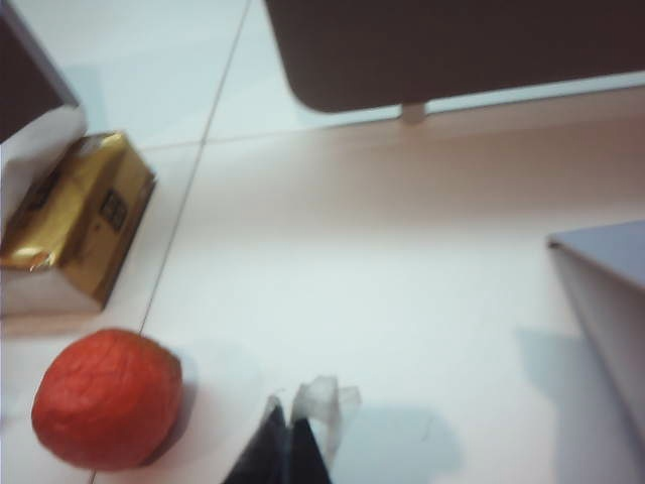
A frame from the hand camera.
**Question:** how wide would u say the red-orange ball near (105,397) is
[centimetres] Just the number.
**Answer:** 7

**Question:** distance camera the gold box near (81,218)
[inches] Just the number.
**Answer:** 13

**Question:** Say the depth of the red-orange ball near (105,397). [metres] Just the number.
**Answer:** 0.22

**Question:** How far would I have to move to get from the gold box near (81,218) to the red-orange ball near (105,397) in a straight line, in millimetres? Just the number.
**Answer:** 153

